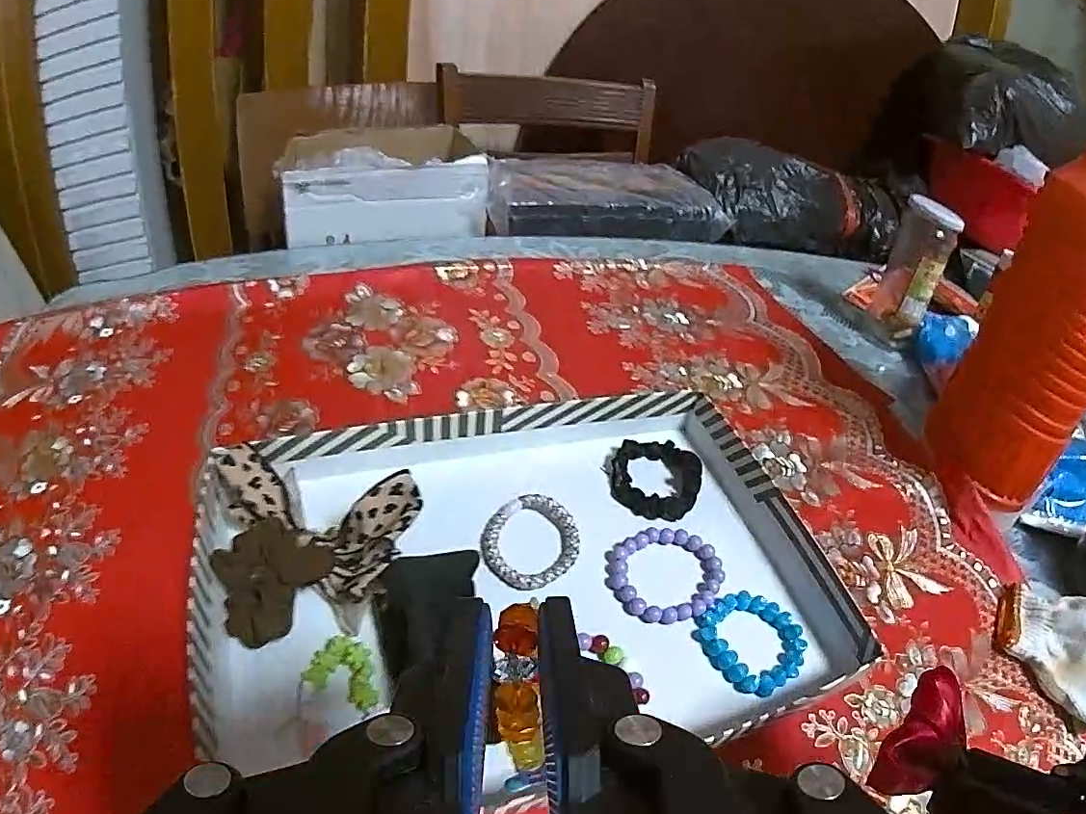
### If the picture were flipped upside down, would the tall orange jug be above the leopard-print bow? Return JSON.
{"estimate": "no"}

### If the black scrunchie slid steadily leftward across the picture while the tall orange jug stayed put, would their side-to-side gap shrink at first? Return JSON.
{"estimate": "no"}

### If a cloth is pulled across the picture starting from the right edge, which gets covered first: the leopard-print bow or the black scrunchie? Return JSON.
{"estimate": "the black scrunchie"}

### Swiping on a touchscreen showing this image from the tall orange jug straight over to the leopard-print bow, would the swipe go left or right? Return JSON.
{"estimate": "left"}

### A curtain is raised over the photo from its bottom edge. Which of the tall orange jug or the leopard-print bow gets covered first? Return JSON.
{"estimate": "the leopard-print bow"}

